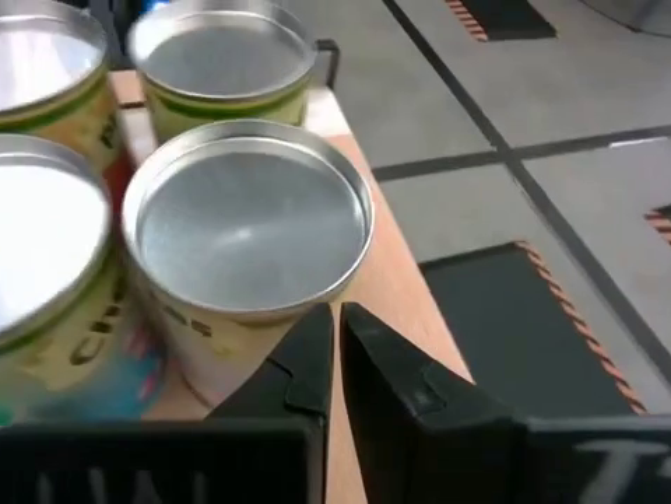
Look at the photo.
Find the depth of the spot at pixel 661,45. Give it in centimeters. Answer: 251.9 centimeters
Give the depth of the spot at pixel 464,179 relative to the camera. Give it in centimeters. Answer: 172.7 centimeters
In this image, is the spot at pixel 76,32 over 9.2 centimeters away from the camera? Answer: Yes
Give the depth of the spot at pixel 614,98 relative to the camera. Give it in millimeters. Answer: 2182 millimeters
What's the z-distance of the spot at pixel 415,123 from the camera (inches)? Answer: 74.1 inches
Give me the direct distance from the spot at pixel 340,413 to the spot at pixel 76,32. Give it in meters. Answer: 0.167 meters
